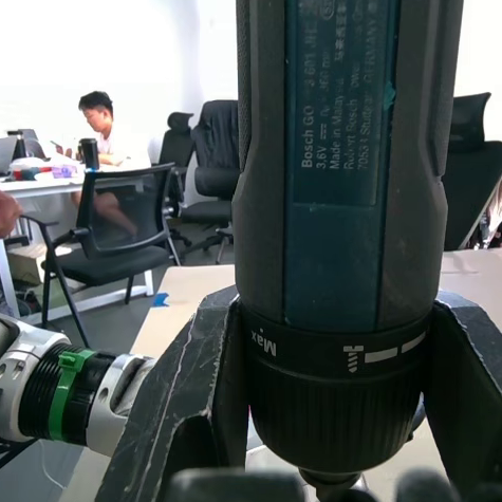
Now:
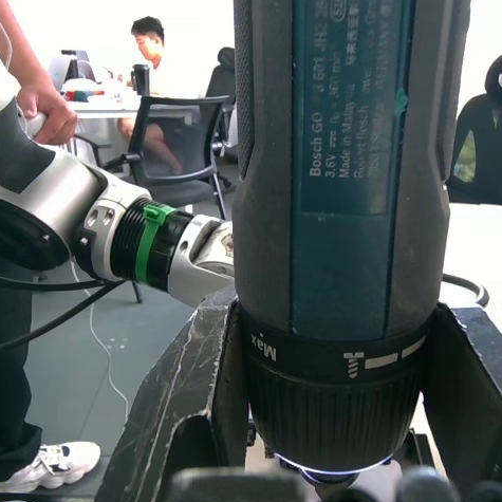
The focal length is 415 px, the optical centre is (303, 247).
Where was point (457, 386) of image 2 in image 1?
on the gripper
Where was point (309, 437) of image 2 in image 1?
on the gripper
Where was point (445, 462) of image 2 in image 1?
on the gripper
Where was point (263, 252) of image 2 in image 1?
on the gripper
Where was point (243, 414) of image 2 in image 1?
on the gripper
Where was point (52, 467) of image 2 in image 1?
out of view
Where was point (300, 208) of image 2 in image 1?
moved
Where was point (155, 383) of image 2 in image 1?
on the gripper
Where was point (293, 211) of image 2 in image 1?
moved
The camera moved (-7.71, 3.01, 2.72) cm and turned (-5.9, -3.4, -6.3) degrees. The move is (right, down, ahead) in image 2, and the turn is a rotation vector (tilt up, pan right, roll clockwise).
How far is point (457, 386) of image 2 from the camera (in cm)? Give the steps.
In image 1: it moves with the camera, so can't triangulate
Estimated depth ≈ 7.0 cm
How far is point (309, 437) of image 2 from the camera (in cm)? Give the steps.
In image 1: it moves with the camera, so can't triangulate
Estimated depth ≈ 7.9 cm
